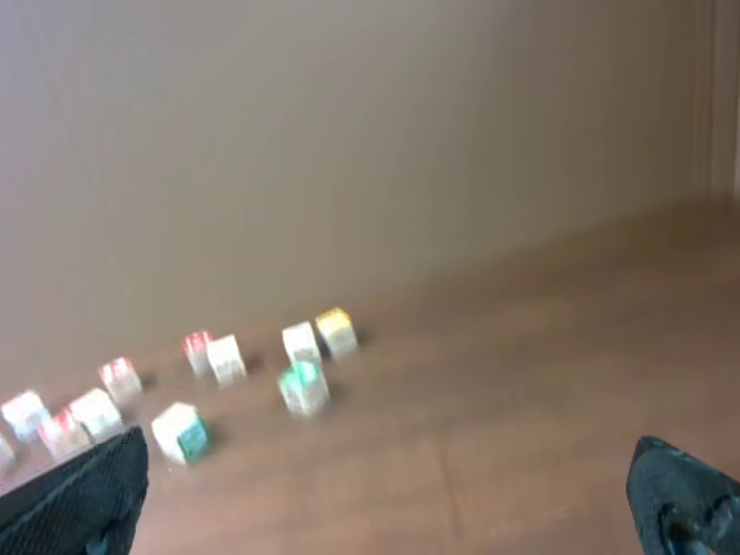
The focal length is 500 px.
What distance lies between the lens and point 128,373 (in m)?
0.55

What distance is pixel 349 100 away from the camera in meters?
0.56

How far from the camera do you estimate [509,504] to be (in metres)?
0.30

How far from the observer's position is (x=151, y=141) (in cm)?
55.1

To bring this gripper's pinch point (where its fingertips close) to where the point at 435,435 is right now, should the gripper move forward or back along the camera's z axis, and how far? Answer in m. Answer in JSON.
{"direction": "forward", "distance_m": 0.280}

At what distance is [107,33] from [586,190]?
1.869 ft

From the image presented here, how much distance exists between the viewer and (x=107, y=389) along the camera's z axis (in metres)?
0.58

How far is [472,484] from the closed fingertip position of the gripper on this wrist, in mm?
259

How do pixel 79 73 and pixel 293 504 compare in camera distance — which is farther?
pixel 79 73

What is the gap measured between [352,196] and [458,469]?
35.4cm

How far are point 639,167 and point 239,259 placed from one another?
515 millimetres

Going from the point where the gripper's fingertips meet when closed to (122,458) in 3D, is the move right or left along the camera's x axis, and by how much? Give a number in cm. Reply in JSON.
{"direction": "left", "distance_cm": 4.6}

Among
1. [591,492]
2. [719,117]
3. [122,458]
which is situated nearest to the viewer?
[122,458]

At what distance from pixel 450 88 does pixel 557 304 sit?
10.55 inches

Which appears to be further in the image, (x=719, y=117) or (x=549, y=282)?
(x=719, y=117)

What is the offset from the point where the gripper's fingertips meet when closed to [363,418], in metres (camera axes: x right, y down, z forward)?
(-0.009, 0.082, 0.321)

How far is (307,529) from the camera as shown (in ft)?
1.08

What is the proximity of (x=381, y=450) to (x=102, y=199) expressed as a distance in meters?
0.42

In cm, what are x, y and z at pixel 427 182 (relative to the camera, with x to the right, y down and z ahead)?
(7.1, -11.4, 60.1)

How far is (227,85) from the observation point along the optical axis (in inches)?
21.15

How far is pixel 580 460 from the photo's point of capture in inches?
12.58

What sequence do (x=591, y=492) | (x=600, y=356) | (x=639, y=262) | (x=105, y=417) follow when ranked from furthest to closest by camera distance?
1. (x=639, y=262)
2. (x=105, y=417)
3. (x=600, y=356)
4. (x=591, y=492)

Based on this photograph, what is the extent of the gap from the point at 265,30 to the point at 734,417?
0.53 metres

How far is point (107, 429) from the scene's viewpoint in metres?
0.50

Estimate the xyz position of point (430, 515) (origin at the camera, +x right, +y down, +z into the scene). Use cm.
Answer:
(3.9, 15.0, 31.2)

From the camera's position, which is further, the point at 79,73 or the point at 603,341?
the point at 79,73

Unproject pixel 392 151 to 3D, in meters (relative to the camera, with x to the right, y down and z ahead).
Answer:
(0.027, -0.147, 0.583)
